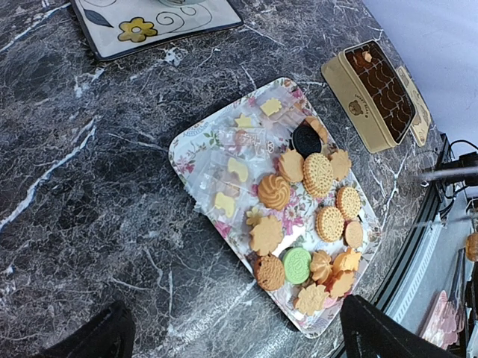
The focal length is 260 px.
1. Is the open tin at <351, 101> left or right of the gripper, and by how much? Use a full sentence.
The lateral move that lines the hand up with the open tin at <351, 101> is 187 mm right.
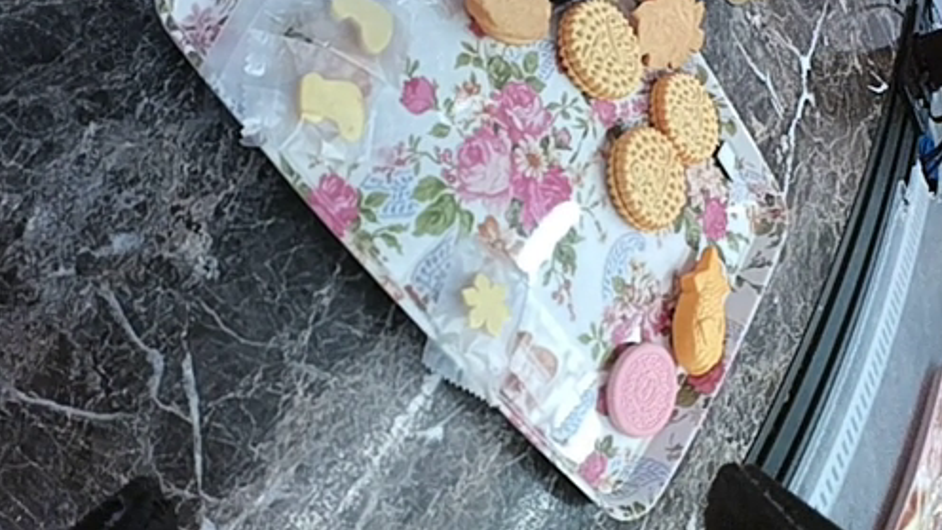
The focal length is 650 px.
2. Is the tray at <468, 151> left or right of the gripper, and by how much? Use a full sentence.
The lateral move that lines the hand up with the tray at <468, 151> is 11 mm right.
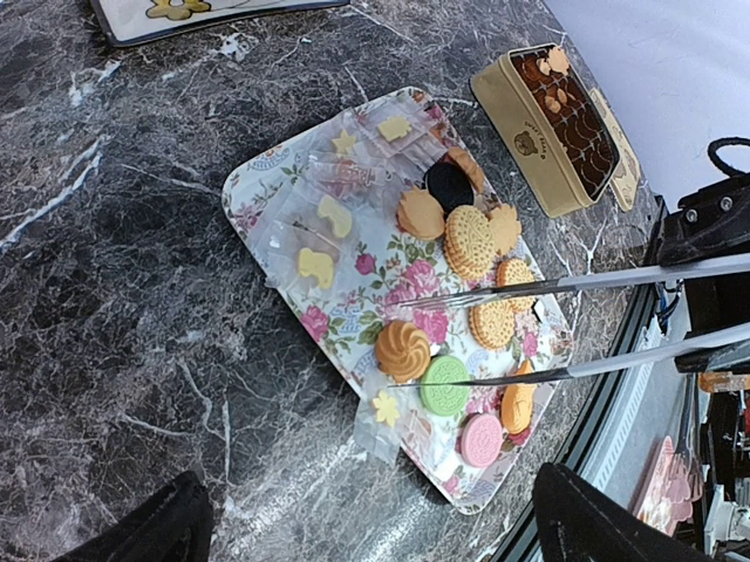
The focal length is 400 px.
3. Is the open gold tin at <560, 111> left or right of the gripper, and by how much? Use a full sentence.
The lateral move that lines the hand up with the open gold tin at <560, 111> is 215 mm right.
